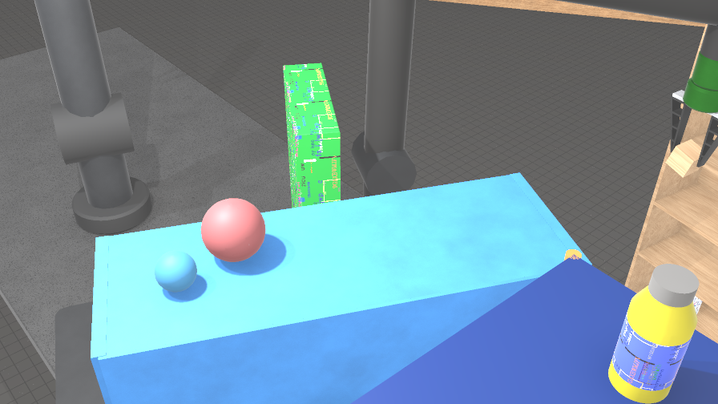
Tell me the distance from the viewpoint to the ball at pixel 233,230. Measure in m. Answer in JSON.
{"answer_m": 0.69}

dist the cube at pixel 684,158 to the bottle at pixel 655,335? Measure in m. Answer in JSON.
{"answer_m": 0.73}

i need the depth for point 690,172
Measure in m. Answer in JSON.
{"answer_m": 1.15}

Please tell me the depth of the bottle at pixel 655,335 as seen from the camera. Measure in m. Answer in JSON.
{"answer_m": 0.50}

distance from camera to the cube at pixel 684,158? Measure in m. Answer in JSON.
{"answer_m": 1.13}

How far back from the lens is point 143,305? Measure in m. Answer in JSON.
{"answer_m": 0.68}

What's the as-the-crow-flies distance from point 661,385 to point 653,314? Measure in m. Answer in JSON.
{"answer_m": 0.07}

what is distance between the ball at pixel 233,230 and point 680,131
Measure in m. Answer in JSON.
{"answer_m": 0.79}

